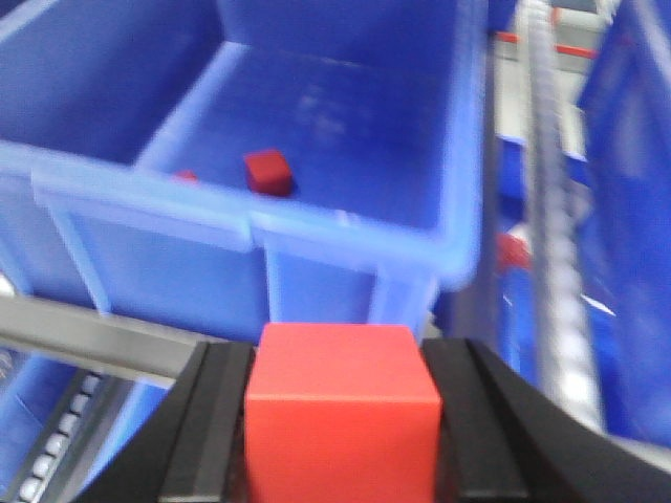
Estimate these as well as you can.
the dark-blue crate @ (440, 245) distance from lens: 27 centimetres
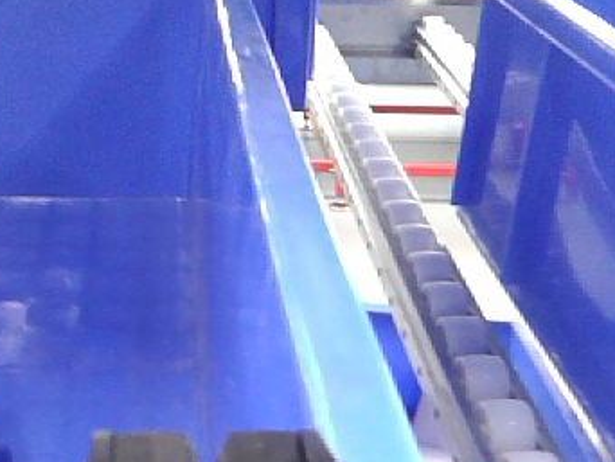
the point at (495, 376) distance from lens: 49 centimetres
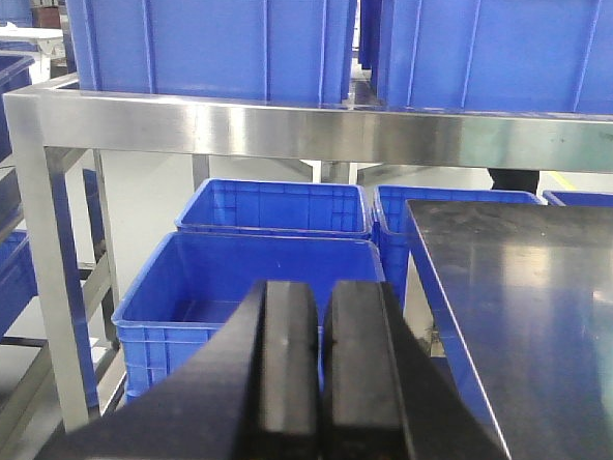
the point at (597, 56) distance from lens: 60 centimetres
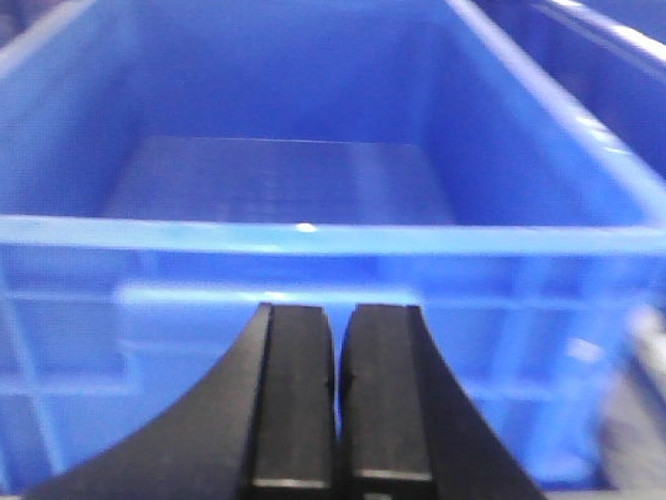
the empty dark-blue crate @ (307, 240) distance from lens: 22 centimetres
